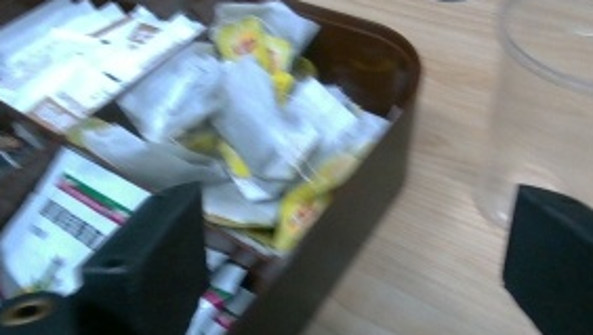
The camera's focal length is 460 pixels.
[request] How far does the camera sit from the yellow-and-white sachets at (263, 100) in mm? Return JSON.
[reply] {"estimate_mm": 197}
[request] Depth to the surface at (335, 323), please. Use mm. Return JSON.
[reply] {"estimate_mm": 189}
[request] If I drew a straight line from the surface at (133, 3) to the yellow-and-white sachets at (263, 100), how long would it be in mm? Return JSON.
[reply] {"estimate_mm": 180}
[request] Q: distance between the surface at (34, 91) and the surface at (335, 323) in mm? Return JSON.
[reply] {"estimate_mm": 197}
